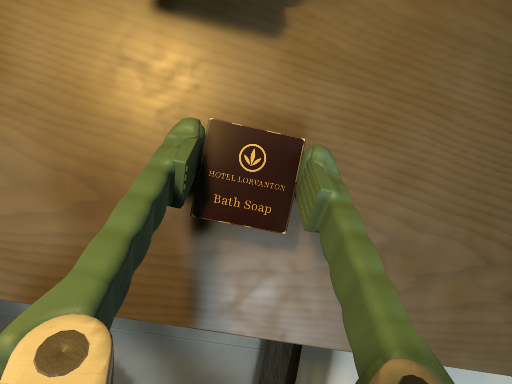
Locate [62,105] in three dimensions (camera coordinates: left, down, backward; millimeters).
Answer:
(116, -52, -194)

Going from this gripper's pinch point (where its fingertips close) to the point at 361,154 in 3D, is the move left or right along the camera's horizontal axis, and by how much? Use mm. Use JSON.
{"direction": "right", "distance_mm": 73}

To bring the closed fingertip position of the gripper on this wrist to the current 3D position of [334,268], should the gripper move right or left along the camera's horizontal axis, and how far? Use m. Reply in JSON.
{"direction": "right", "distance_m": 0.033}

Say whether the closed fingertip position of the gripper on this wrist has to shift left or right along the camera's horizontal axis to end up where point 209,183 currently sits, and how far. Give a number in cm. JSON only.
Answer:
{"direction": "left", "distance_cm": 2.2}

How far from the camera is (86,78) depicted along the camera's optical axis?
0.195 meters

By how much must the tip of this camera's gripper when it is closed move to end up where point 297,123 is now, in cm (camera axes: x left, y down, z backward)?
(-3.0, -2.7, -3.4)

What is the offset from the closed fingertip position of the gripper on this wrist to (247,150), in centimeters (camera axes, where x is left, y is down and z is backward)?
(0.2, -0.5, 0.5)

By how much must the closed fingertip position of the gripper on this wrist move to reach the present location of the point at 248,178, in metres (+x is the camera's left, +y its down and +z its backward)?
(0.001, 0.010, 0.004)

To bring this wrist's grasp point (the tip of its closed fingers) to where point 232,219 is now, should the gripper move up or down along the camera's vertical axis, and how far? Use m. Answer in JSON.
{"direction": "down", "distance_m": 0.032}

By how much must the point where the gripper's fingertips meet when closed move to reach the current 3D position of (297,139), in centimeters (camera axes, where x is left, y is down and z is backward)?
(-2.5, -1.1, 0.2)

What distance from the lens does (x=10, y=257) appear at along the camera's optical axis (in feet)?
0.644

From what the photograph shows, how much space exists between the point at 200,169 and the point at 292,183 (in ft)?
0.163

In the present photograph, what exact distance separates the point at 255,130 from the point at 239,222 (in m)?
0.050

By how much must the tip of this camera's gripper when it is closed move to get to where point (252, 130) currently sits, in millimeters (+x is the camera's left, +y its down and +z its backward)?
(-1, -15, 5)

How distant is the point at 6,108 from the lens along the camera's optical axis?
0.628 feet

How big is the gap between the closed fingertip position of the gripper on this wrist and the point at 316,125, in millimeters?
61

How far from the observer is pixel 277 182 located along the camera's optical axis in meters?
0.174

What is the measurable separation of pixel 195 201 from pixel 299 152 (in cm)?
6.1

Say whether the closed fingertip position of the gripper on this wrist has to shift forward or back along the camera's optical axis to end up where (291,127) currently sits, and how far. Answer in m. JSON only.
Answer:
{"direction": "forward", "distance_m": 0.034}

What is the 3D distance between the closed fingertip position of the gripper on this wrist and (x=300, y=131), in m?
0.052
